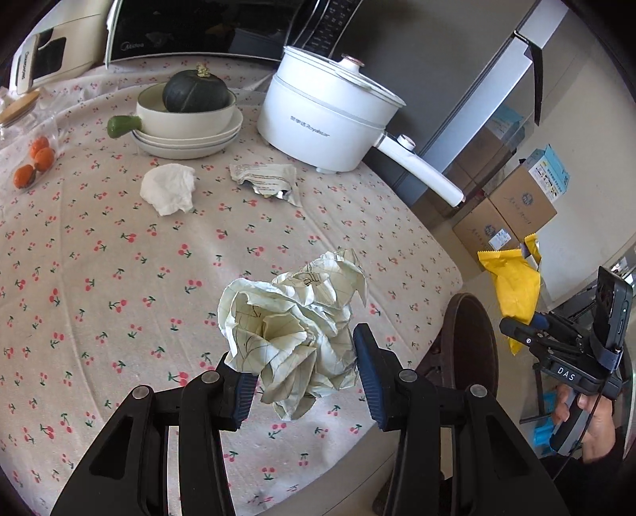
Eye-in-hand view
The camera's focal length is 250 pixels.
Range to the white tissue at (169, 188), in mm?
Around 219 millimetres.
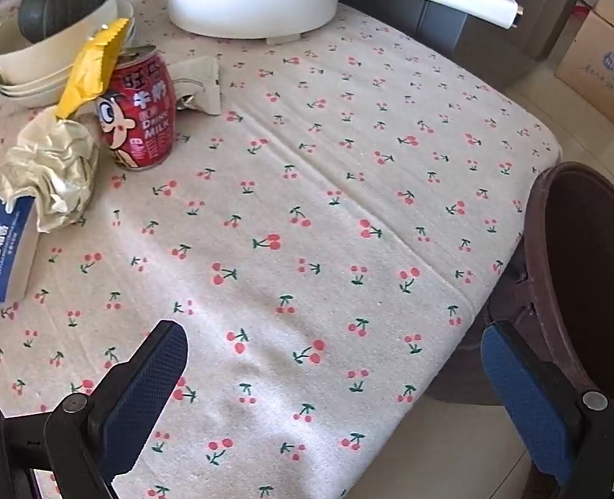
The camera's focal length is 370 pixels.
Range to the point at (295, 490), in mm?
Around 166 millimetres.
